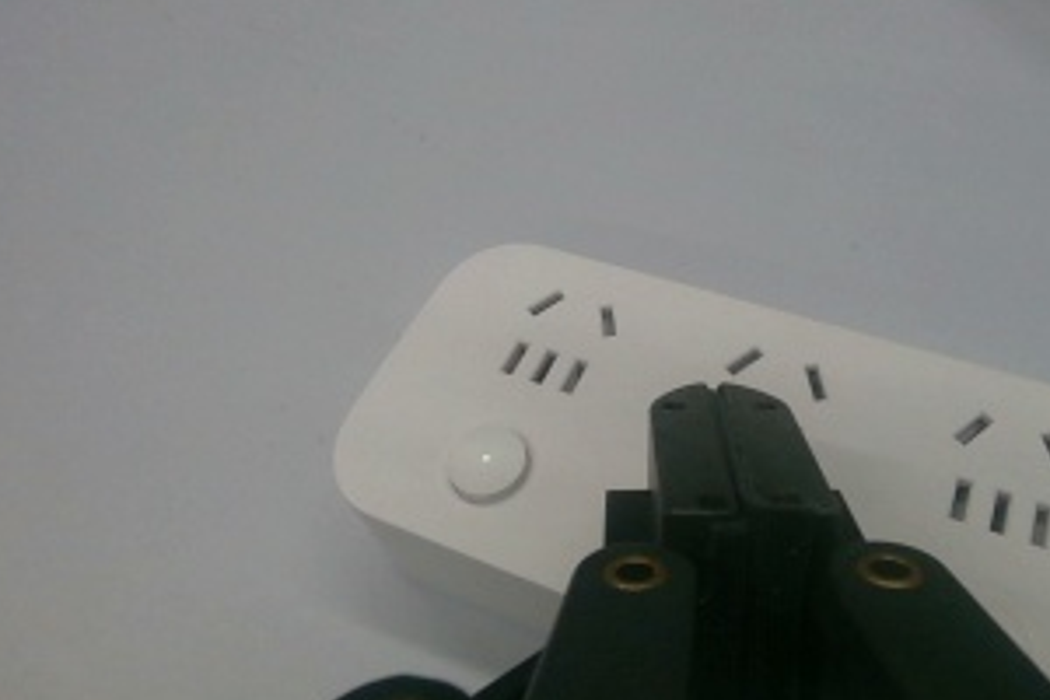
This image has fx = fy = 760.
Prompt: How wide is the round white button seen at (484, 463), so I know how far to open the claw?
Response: 14 millimeters

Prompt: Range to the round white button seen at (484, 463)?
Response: 135 millimeters

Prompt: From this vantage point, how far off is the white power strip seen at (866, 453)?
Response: 134 millimeters

